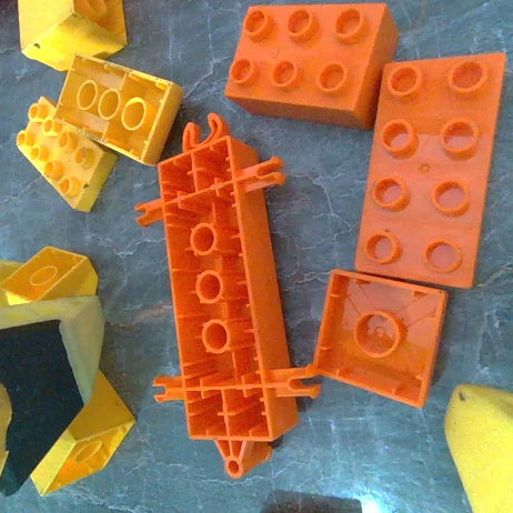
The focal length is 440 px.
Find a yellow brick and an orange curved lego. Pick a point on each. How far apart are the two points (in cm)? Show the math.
Yellow brick: at (69, 18), depth ~ 18.4 cm
Orange curved lego: at (237, 385), depth ~ 13.2 cm
Offset in the image plane ~ 15.6 cm
Depth offset = 18.4 - 13.2 = 5.2 cm
Total distance = sqrt(offset in the image plane**2 + depth offset**2) = sqrt(15.6**2 + 5.2**2) = 16.4 cm
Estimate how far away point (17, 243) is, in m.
0.244
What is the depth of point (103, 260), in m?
0.204
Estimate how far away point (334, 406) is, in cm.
13.9
